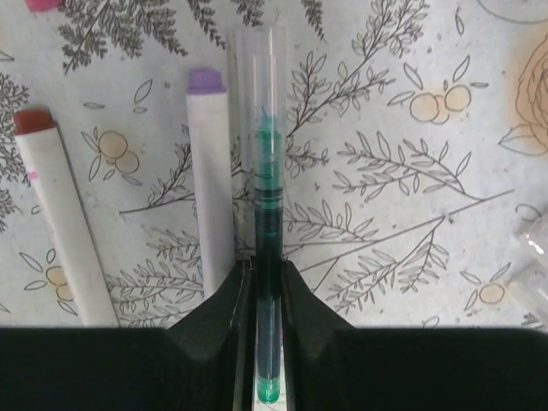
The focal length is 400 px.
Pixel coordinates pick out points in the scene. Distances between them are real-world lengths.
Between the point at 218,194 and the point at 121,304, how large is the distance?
2.65 inches

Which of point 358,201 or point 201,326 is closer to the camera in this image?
point 201,326

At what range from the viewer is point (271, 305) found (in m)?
0.15

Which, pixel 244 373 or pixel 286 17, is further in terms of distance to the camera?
pixel 286 17

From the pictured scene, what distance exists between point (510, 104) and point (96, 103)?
0.14m

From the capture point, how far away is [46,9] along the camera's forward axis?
121mm

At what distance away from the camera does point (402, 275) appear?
151 mm

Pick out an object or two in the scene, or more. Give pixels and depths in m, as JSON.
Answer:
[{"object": "brown-capped marker", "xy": [57, 219], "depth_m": 0.139}, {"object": "purple-capped marker", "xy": [209, 173], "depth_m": 0.133}, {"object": "green pen", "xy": [266, 173], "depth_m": 0.134}]

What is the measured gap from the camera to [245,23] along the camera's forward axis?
0.12 meters

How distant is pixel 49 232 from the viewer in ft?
0.47

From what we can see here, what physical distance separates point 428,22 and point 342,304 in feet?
0.34

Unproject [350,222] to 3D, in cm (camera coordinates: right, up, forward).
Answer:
(2.8, -0.6, 14.5)

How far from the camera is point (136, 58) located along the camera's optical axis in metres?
0.13

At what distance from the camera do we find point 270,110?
0.13 m

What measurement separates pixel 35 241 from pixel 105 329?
14.3 cm

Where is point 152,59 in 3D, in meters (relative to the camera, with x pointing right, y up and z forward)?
(-0.039, 0.047, 0.129)

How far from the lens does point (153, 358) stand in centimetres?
3.9

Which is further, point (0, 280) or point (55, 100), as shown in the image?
point (0, 280)
